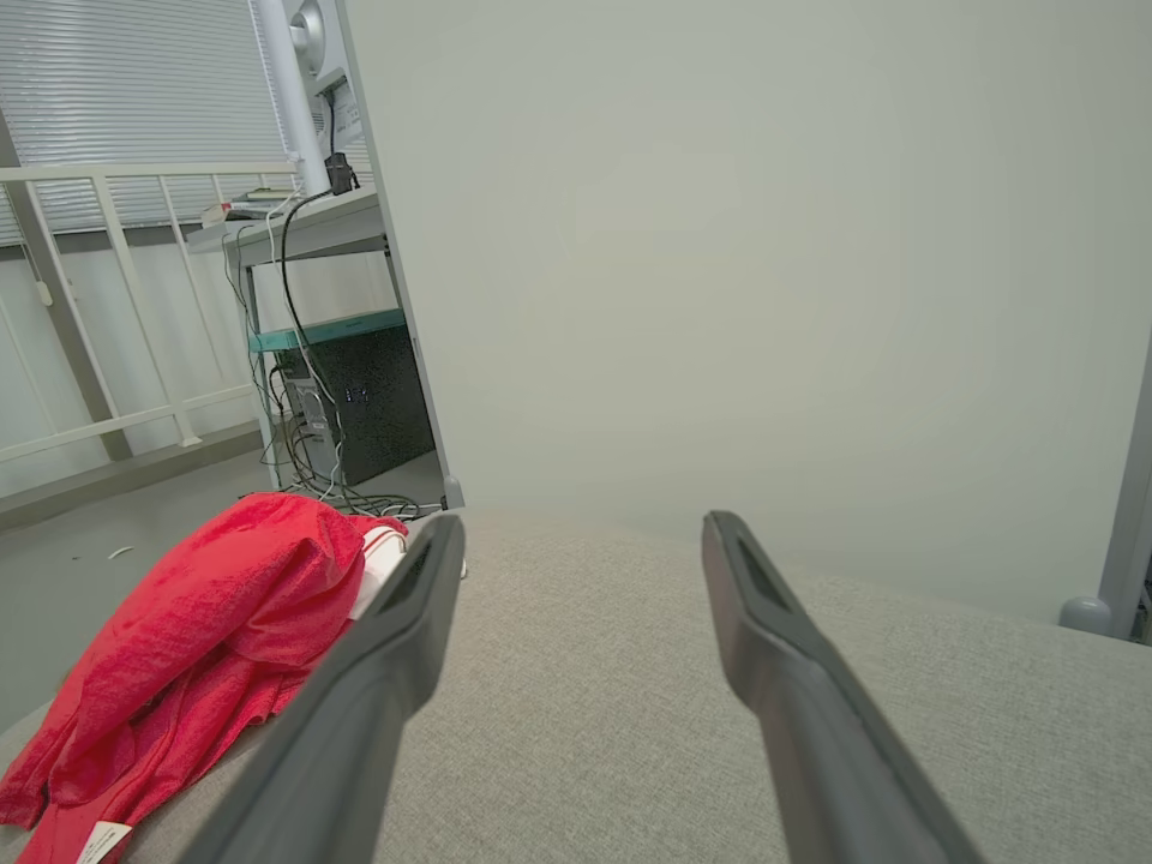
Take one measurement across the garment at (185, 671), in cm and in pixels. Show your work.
Real size ≈ 9.7 cm
Endpoints: (116, 612), (248, 725)
Size in pixels = √((248 - 116)² + (725 - 612)²) = 174 px
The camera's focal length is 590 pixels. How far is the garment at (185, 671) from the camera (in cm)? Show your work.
Depth = focal length × real size / size in pixels = 590 × 9.7 / 174 = 32.9 cm
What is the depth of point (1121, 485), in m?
0.49
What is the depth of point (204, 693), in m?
0.33
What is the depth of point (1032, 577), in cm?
55.6
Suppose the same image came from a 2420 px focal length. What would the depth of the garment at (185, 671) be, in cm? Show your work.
Depth = focal length × real size / size in pixels = 2420 × 9.7 / 174 = 134.9 cm
